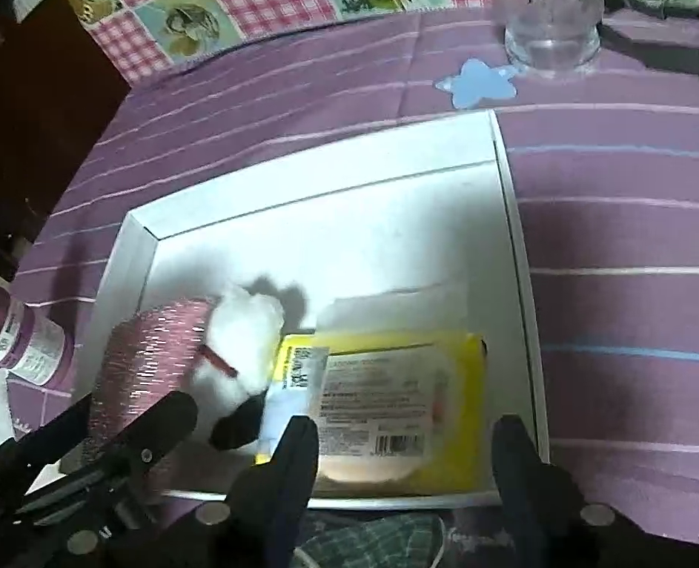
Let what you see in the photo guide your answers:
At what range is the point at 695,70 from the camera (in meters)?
0.232

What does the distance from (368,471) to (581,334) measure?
113mm

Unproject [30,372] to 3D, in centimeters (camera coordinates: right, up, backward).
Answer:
(-26.6, -6.6, -30.3)

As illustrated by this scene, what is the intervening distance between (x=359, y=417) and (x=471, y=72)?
273 millimetres

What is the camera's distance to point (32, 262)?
0.471 m

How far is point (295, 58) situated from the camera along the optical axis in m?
0.435

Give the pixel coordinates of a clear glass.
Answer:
(548, 10)

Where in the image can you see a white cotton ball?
(249, 335)

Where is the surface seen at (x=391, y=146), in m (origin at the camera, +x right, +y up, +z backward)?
(0.023, 0.080, -0.257)

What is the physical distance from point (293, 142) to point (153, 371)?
8.57 inches

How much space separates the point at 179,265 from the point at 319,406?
0.610 feet

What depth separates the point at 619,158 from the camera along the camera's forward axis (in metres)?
0.226

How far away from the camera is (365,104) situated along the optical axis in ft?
1.125

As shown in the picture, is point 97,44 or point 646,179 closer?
point 646,179

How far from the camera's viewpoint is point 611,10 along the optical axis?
297 mm

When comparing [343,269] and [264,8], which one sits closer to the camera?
[343,269]

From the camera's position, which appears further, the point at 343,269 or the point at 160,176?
the point at 160,176

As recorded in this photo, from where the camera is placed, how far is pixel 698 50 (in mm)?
222

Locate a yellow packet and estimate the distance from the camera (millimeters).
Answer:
(385,403), 176 millimeters

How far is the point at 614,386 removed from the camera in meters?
0.169
